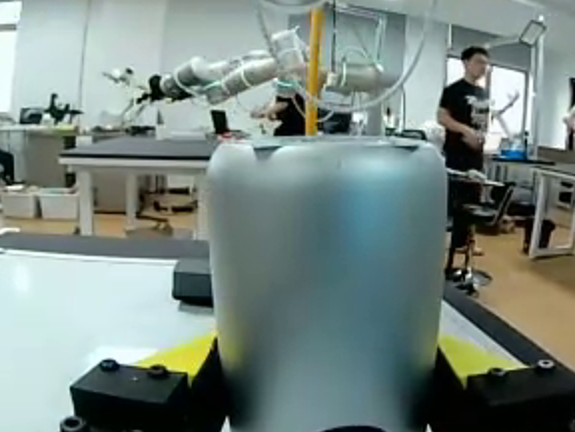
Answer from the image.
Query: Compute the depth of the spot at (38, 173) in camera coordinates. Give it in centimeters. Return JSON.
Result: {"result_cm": 360.6}
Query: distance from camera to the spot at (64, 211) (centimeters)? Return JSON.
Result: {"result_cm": 337.4}
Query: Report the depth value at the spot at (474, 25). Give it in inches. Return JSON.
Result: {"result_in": 196.2}
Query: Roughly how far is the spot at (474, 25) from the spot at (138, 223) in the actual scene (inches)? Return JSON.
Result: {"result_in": 194.9}
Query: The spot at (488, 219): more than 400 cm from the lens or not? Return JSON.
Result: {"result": false}
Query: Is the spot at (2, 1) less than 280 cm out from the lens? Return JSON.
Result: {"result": false}
